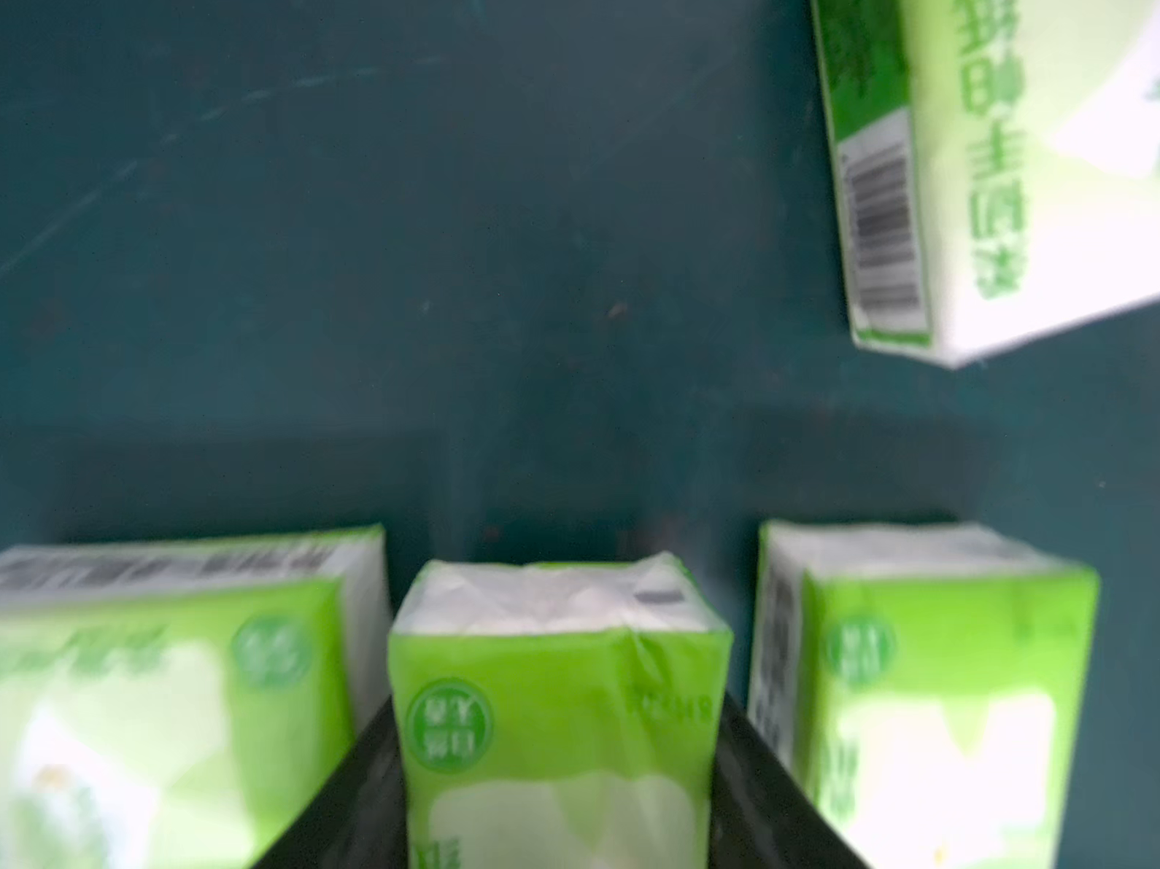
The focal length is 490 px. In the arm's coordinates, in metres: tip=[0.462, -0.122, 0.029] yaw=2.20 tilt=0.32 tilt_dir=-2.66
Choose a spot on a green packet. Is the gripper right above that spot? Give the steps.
Green packet: pixel (551, 622)
Where the gripper would land: (562, 696)
Gap right in the image: about -0.002 m
Gap up in the image: about 0.026 m
Image right, in the arm's axes = (cos(yaw), sin(yaw)) = (cos(2.20), sin(2.20)) = (-0.589, 0.808)
Image up, in the arm's axes = (-sin(yaw), cos(yaw)) = (-0.808, -0.589)
Move = gap right * image right + gap up * image up = -0.002 * (-0.589, 0.808) + 0.026 * (-0.808, -0.589) = (-0.020, -0.017) m
New position = tip + move = (0.462, -0.122) + (-0.020, -0.017) = (0.442, -0.139) m
Distance to move = sqrt((-0.020)^2 + (-0.017)^2) = 0.026 m
Lined up (within 0.02 m)? 0.026 >= 0.02, so no
